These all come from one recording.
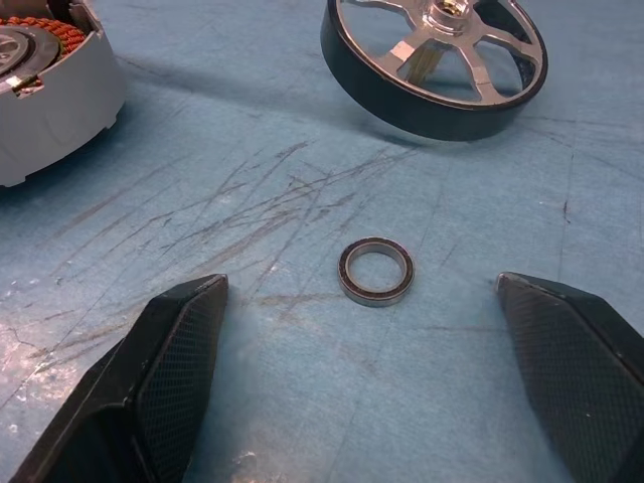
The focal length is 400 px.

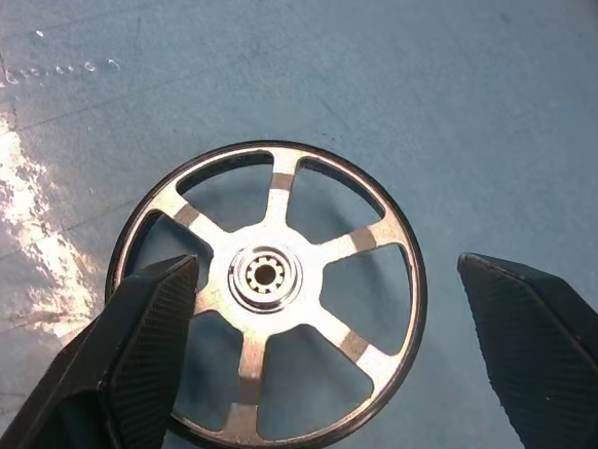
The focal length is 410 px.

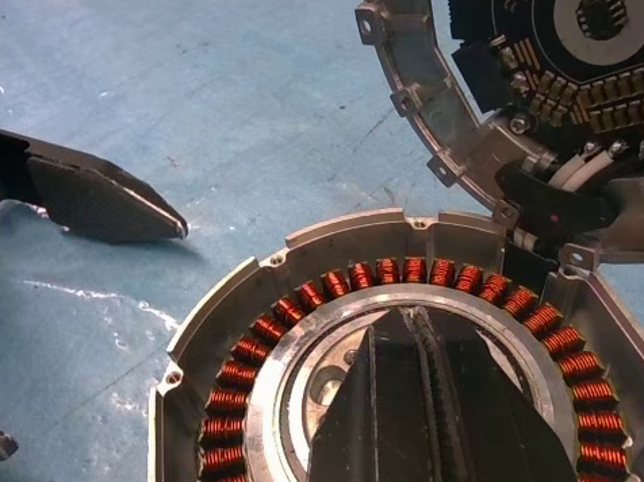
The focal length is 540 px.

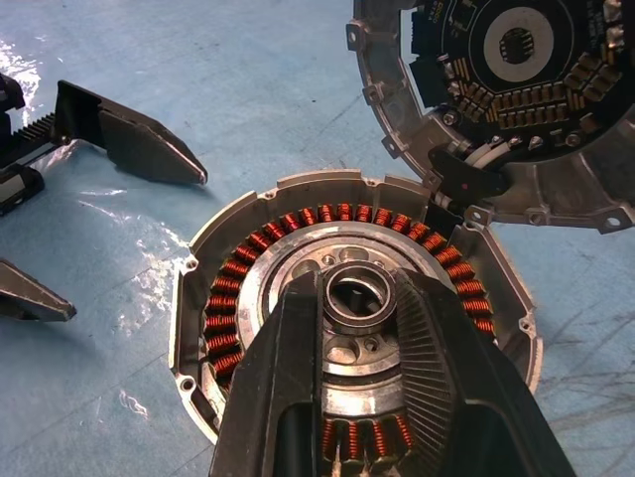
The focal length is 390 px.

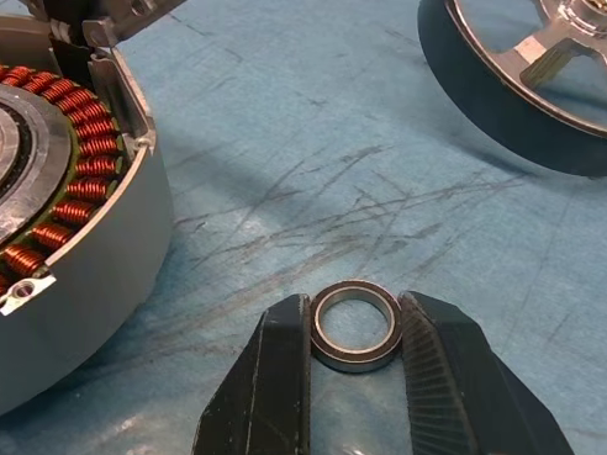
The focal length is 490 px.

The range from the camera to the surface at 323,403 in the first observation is 0.093 m.
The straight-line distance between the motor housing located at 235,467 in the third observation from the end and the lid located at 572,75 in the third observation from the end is 0.094 m.
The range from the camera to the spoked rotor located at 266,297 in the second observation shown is 0.102 m.
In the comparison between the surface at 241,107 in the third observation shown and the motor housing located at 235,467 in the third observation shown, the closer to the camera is the motor housing located at 235,467 in the third observation shown.
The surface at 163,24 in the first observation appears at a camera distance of 0.213 m.
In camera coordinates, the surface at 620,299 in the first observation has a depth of 0.111 m.
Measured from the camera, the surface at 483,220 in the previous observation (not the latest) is 0.116 m away.
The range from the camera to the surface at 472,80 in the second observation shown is 0.218 m.
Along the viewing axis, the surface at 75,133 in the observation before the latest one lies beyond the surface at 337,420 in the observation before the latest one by 0.092 m.
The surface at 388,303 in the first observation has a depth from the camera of 0.108 m.
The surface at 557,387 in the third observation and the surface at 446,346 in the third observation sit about 0.036 m from each other.
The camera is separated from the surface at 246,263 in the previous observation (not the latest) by 0.119 m.
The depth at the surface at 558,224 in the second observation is 0.203 m.
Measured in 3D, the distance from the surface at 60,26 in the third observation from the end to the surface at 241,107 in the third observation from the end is 0.167 m.
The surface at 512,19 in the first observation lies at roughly 0.167 m from the camera.
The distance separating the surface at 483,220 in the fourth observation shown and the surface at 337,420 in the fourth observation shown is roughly 0.071 m.
